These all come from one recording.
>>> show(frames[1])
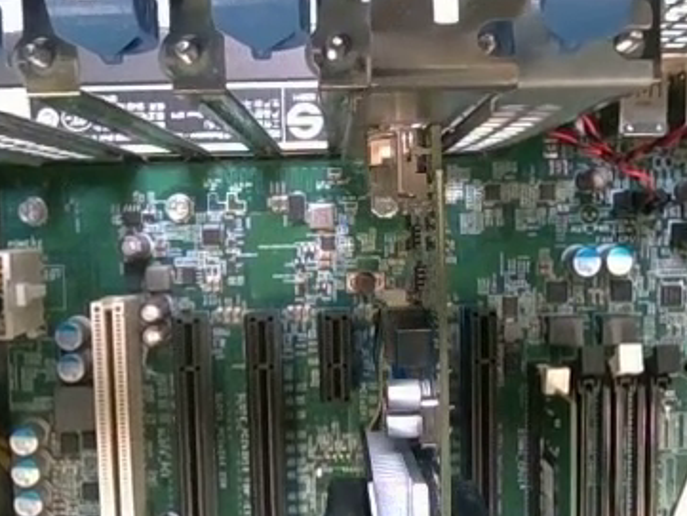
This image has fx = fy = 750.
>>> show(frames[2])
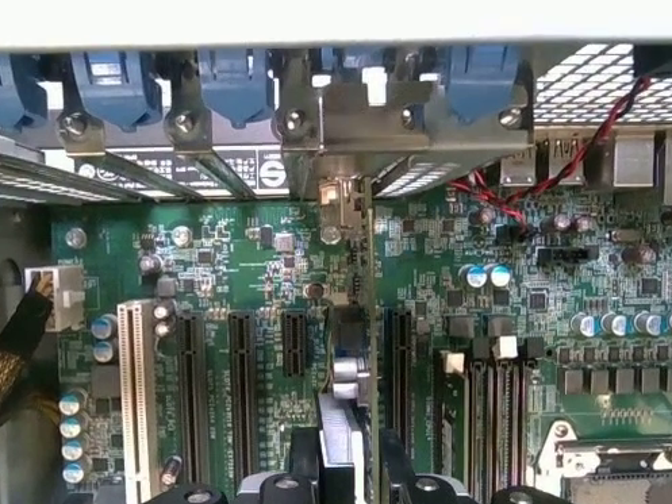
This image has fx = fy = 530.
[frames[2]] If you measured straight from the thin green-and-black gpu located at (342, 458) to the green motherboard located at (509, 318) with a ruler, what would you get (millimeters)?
114mm
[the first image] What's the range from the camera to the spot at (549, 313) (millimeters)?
216mm
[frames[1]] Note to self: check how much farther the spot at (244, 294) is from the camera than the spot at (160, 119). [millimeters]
76mm
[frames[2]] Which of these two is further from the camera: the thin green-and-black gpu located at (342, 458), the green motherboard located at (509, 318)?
the green motherboard
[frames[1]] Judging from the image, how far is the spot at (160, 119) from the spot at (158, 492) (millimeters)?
123mm
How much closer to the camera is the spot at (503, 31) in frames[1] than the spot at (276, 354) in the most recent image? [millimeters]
108mm
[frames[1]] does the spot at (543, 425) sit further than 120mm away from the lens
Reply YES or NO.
YES
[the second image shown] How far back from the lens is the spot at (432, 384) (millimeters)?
214mm
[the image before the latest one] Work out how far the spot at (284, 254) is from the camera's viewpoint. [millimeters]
215mm
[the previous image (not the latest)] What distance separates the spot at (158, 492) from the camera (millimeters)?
216mm
